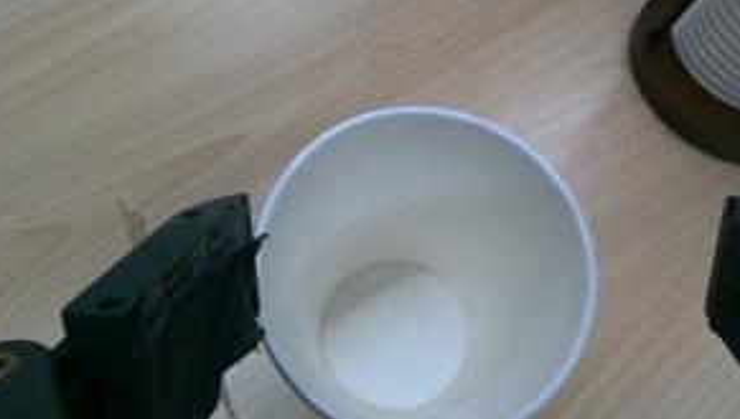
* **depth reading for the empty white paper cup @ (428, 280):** 205 mm
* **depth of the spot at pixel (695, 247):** 217 mm
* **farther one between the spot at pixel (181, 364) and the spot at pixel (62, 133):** the spot at pixel (62, 133)
